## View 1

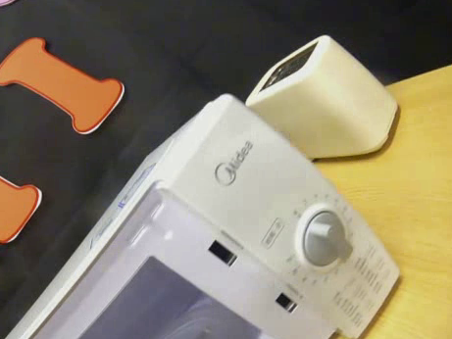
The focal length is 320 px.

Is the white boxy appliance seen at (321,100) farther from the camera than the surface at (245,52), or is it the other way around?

the surface at (245,52)

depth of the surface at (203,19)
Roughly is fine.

approximately 781mm

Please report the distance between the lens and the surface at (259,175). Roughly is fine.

approximately 204mm

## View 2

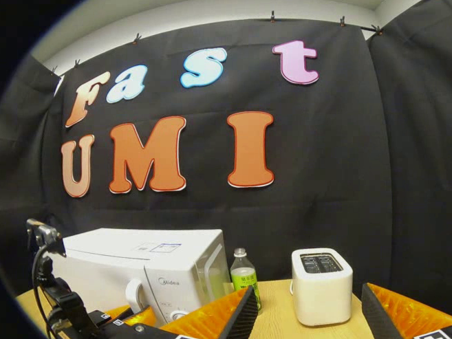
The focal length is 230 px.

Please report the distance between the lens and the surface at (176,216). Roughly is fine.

approximately 823mm

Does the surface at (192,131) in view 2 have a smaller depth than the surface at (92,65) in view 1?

nope

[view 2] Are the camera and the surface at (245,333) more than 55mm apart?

yep

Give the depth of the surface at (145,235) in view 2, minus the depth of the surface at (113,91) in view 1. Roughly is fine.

-147mm

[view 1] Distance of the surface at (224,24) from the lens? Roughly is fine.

approximately 800mm

